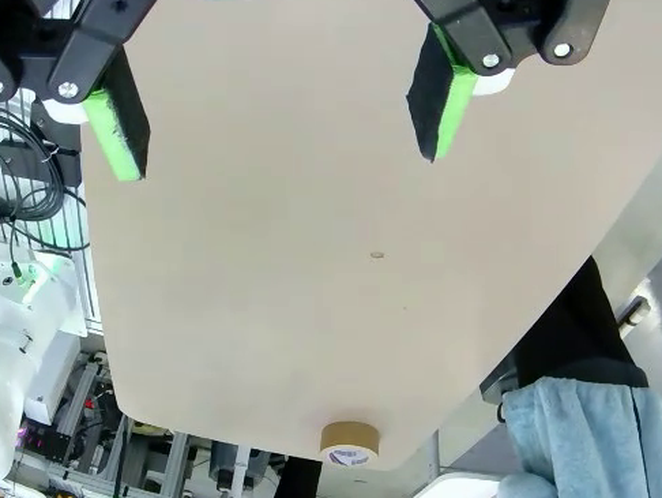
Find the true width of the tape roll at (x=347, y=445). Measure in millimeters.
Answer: 106
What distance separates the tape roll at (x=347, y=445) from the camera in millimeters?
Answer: 817
